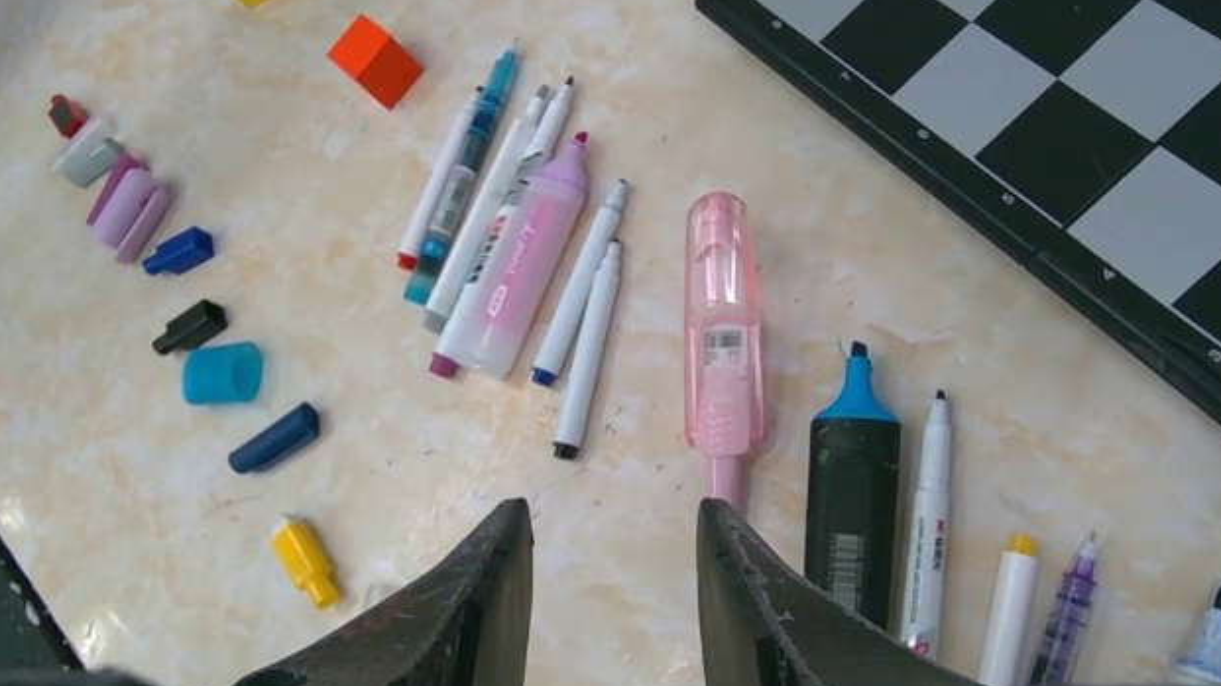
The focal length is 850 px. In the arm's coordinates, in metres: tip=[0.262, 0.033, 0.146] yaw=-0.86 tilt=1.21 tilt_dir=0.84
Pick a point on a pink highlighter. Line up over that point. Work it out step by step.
Pink highlighter: at (720, 285)
Spot straight below the gripper: (759, 595)
Error right in the image ≈ -0.004 m
Error up in the image ≈ 0.098 m
Image right, in the arm's axes = (cos(yaw), sin(yaw)) = (cos(-0.86), sin(-0.86)) = (0.652, -0.758)
Image up, in the arm's axes = (-sin(yaw), cos(yaw)) = (0.758, 0.652)
Move = error right * image right + error up * image up = -0.004 * (0.652, -0.758) + 0.098 * (0.758, 0.652) = (0.072, 0.067) m
New position = tip + move = (0.262, 0.033) + (0.072, 0.067) = (0.334, 0.100) m
Distance to move = sqrt(0.072^2 + 0.067^2) = 0.098 m
Already lined up (within 0.02 m)? 0.098 >= 0.02, so no
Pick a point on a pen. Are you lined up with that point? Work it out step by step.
Pen: at (571, 309)
Spot straight below the gripper: (759, 595)
Error right in the image ≈ -0.065 m
Error up in the image ≈ 0.105 m
Image right, in the arm's axes = (cos(yaw), sin(yaw)) = (cos(-0.86), sin(-0.86)) = (0.652, -0.758)
Image up, in the arm's axes = (-sin(yaw), cos(yaw)) = (0.758, 0.652)
Move = error right * image right + error up * image up = -0.065 * (0.652, -0.758) + 0.105 * (0.758, 0.652) = (0.037, 0.118) m
New position = tip + move = (0.262, 0.033) + (0.037, 0.118) = (0.299, 0.151) m
Distance to move = sqrt(0.037^2 + 0.118^2) = 0.124 m
Lined up (within 0.02 m)? 0.124 >= 0.02, so no
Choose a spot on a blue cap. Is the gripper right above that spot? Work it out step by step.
Blue cap: at (854, 407)
Spot straight below the gripper: (759, 595)
Error right in the image ≈ 0.034 m
Error up in the image ≈ 0.055 m
Image right, in the arm's axes = (cos(yaw), sin(yaw)) = (cos(-0.86), sin(-0.86)) = (0.652, -0.758)
Image up, in the arm's axes = (-sin(yaw), cos(yaw)) = (0.758, 0.652)
Move = error right * image right + error up * image up = 0.034 * (0.652, -0.758) + 0.055 * (0.758, 0.652) = (0.064, 0.010) m
New position = tip + move = (0.262, 0.033) + (0.064, 0.010) = (0.326, 0.043) m
Distance to move = sqrt(0.064^2 + 0.010^2) = 0.065 m
Lined up (within 0.02 m)? 0.065 >= 0.02, so no
